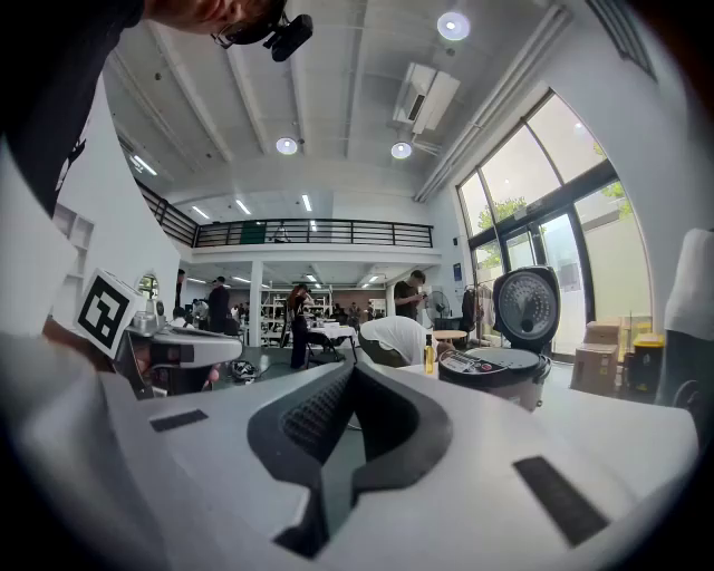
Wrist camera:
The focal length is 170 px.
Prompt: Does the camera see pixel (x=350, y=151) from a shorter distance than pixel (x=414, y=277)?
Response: nope

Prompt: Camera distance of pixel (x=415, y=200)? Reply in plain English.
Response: Pixel (x=415, y=200) sits 16.9 feet from the camera.

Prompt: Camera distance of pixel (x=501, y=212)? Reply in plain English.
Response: By my estimate, pixel (x=501, y=212) is 9.2 feet from the camera.

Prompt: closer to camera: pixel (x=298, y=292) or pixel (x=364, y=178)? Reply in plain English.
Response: From the camera's viewpoint, the closer of pixel (x=298, y=292) and pixel (x=364, y=178) is pixel (x=298, y=292).

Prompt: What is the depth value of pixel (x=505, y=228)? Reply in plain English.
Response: Pixel (x=505, y=228) lies at roughly 8.8 feet from the camera.

